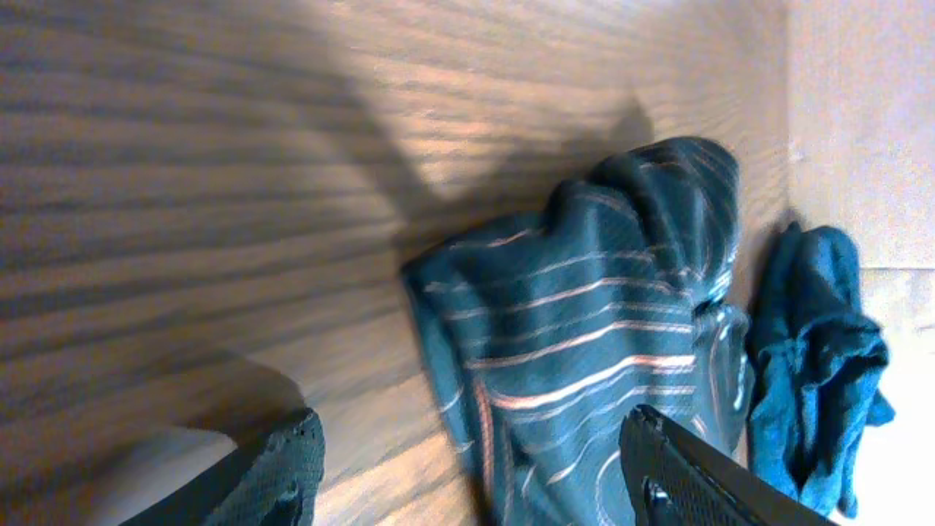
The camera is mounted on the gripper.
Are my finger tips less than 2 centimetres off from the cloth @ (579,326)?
no
